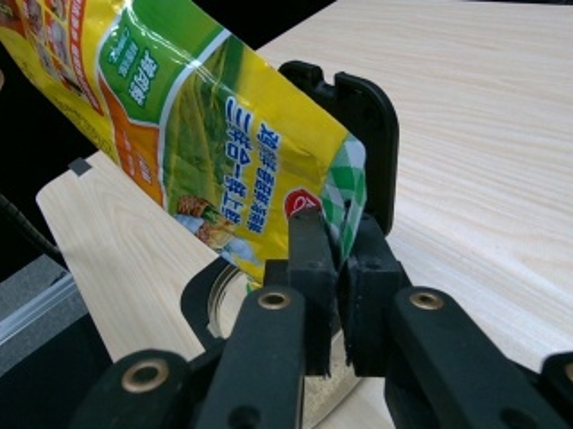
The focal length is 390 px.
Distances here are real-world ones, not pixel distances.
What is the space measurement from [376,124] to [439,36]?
0.42 meters

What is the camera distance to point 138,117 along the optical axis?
126mm

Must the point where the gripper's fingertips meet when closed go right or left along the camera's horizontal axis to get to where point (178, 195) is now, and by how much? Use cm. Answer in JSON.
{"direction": "left", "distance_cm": 5.2}

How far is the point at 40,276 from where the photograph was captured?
135.2cm

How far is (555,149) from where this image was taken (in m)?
0.30

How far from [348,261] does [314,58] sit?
1.676 feet

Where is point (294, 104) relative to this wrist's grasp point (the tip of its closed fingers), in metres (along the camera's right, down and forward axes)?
(-0.009, -0.033, -0.018)

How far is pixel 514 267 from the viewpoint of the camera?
245 millimetres

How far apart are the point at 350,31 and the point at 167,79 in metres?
0.53

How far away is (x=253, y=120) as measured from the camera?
0.10 metres

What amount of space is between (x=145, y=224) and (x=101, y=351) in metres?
0.14

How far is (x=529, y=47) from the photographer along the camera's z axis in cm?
40.8

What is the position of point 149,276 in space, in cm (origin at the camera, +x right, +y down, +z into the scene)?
(-11.8, 5.3, 33.8)

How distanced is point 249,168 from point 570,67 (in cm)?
40.2

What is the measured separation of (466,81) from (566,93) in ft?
0.30

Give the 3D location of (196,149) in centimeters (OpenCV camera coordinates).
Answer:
(-2.8, -2.0, 12.0)

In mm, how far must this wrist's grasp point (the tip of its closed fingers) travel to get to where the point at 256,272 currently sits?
49

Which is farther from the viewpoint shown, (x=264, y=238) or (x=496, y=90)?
(x=496, y=90)

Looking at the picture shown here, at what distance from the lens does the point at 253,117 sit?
0.315 feet

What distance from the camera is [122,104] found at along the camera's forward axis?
12.7cm

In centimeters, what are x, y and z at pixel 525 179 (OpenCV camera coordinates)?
(18.2, -2.7, 29.0)

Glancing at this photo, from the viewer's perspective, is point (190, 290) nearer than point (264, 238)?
No

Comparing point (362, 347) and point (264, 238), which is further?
point (264, 238)

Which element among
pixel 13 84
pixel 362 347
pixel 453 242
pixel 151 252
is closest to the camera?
pixel 362 347

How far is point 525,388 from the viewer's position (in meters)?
0.05

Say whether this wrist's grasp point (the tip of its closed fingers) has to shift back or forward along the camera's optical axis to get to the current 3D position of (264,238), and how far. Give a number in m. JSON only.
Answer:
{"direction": "forward", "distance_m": 0.023}

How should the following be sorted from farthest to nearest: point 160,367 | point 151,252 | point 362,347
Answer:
point 151,252 > point 362,347 > point 160,367
